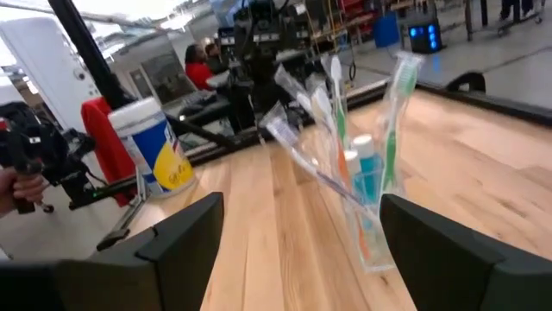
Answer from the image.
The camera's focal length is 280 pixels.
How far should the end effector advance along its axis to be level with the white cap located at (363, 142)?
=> 8.6 in.
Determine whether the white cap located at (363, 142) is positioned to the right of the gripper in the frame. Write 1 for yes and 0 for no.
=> 1
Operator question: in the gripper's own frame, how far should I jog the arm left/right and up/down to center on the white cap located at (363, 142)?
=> Right 3.6 in / down 1.7 in.
